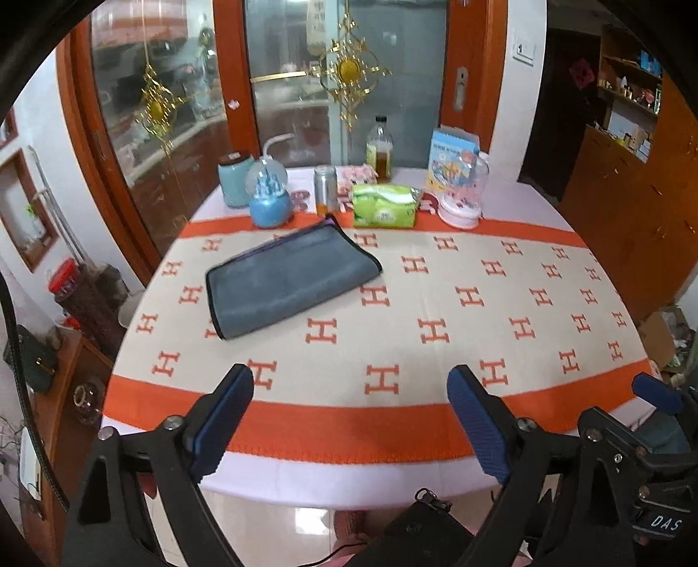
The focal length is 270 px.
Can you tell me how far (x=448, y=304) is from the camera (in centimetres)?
43.9

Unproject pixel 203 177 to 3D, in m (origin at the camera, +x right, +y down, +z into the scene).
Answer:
(-0.575, -0.474, 0.891)

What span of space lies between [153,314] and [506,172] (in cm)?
116.1

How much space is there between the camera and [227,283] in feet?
1.51

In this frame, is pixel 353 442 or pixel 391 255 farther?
pixel 391 255

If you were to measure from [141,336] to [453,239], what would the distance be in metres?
0.68

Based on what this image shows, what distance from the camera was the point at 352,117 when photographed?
0.72 metres

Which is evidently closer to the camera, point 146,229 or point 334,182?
point 334,182

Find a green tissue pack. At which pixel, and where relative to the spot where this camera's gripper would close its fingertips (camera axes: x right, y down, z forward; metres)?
[384,212], offset (0.078, -0.210, 0.413)

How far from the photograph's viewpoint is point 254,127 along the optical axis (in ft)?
2.33

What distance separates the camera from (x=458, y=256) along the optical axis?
0.52 m

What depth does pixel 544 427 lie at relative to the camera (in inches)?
11.18

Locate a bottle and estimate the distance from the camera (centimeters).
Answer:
(380, 151), 65.1 centimeters

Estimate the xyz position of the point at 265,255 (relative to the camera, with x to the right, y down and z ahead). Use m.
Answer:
(-0.161, -0.079, 0.510)

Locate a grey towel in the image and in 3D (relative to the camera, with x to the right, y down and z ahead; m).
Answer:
(288,279), at (-0.103, -0.027, 0.461)

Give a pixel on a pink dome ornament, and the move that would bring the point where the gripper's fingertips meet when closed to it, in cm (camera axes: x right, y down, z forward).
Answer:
[460, 201], offset (26.9, -25.8, 43.9)

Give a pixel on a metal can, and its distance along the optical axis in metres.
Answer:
[325, 190], 0.564 metres

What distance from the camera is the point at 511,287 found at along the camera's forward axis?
46.5 cm

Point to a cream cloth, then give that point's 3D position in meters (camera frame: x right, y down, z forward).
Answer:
(436, 305), at (0.152, 0.018, 0.438)

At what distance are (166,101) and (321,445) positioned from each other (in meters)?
1.12

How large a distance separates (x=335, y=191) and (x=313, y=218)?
3.22 inches

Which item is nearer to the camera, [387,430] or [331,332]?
[387,430]

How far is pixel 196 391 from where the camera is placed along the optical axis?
13.26 inches
